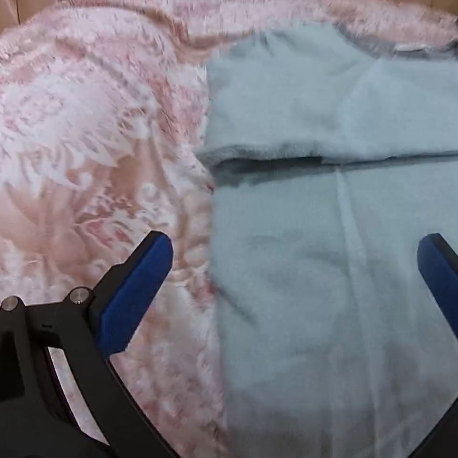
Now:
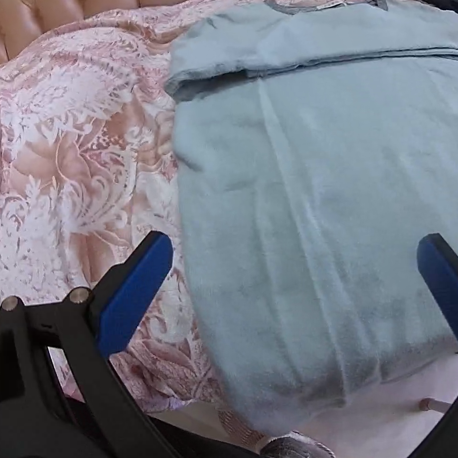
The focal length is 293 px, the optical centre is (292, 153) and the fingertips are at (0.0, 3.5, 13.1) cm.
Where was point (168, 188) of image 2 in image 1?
[202, 322]
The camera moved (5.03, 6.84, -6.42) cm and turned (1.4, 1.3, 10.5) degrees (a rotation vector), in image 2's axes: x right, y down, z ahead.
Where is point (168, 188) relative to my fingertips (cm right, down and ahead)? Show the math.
Match in image 1: (202, 322)
Lens distortion: too large to triangulate
Depth ~ 17.9 cm
Right of the camera ~ -8.1 cm
Down from the camera ~ 2.3 cm
From the fingertips = (right, down, depth) - fingertips = (-8.1, 2.3, 17.9) - (0.0, 3.5, 13.1) = (-8.1, -1.2, 4.8) cm
Between the fingers? no
